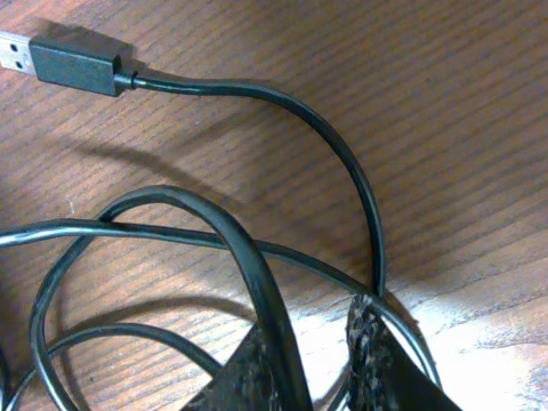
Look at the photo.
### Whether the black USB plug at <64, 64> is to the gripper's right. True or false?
false

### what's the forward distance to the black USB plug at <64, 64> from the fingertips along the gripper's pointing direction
6.4 centimetres

